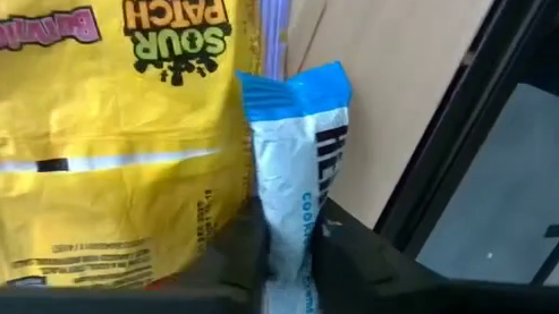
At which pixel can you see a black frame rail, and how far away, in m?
(479, 116), 0.116 m

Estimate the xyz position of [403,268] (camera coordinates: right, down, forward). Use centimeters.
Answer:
(2.2, 1.9, 6.6)

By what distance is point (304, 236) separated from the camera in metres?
0.090

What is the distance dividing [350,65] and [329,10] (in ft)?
0.051

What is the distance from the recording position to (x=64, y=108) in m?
0.073

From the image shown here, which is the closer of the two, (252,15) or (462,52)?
(252,15)

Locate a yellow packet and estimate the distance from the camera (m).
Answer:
[83,116], 0.075 m

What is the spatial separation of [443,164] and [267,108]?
0.069 metres

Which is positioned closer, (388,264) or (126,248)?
(388,264)

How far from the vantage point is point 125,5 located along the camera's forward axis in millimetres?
75

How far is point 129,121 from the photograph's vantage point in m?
0.079

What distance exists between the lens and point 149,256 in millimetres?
91

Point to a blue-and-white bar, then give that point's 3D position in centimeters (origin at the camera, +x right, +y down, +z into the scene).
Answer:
[294, 139], at (0.3, -0.4, 8.2)

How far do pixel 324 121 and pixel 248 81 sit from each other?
0.020 metres

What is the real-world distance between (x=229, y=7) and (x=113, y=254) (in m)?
0.065

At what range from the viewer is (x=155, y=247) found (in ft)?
0.298

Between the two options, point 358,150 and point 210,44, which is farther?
point 358,150

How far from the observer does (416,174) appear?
4.70 inches

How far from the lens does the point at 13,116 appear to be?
0.070 metres

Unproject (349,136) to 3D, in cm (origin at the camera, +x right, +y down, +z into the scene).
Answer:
(2.0, -0.6, 10.9)
